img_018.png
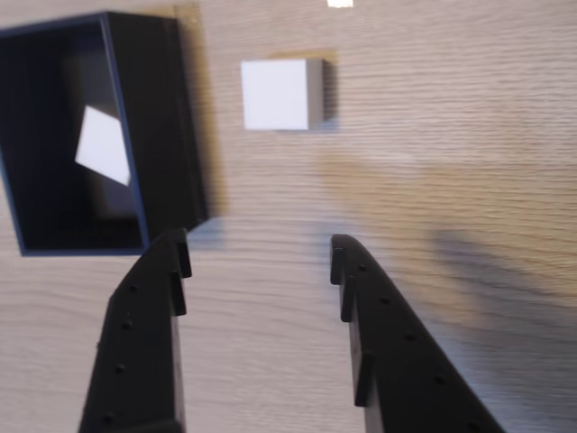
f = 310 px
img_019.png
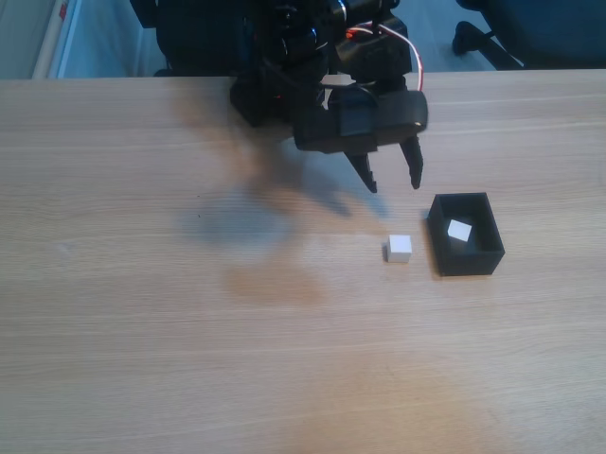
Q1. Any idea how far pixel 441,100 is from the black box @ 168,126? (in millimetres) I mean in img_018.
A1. About 151 mm

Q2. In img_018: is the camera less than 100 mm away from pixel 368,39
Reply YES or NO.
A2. NO

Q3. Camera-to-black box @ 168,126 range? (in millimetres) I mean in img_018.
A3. About 180 mm

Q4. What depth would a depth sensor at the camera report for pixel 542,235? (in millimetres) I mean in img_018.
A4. About 161 mm

